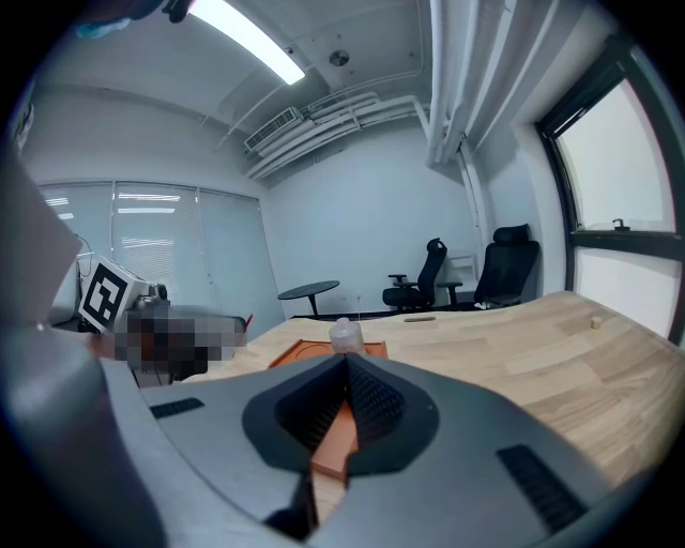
From the camera's viewpoint, is the point at 368,226 closer in than the point at 270,212? Yes or no?
=> Yes.
Is the point at 412,202 nearer the camera than the point at 280,331, or is it the reverse? Answer in a sentence.
=> In the depth comparison of the point at 412,202 and the point at 280,331, the closer one is the point at 280,331.
The point at 300,187: less than 5.9 metres from camera? Yes or no?
=> Yes.
What's the straight distance from the point at 213,219 over to the point at 412,202? Answer in a sentence.
=> The point at 412,202 lies at a distance from the point at 213,219 of about 2.68 metres.
Estimate the distance that separates the point at 411,130 and the point at 300,187. Answer in a sentence.
=> The distance of the point at 411,130 from the point at 300,187 is about 1.90 metres.
I want to know how far the point at 213,219 is from the camera. Answer in a sentence.
=> The estimated depth of the point at 213,219 from the camera is 1.80 metres.
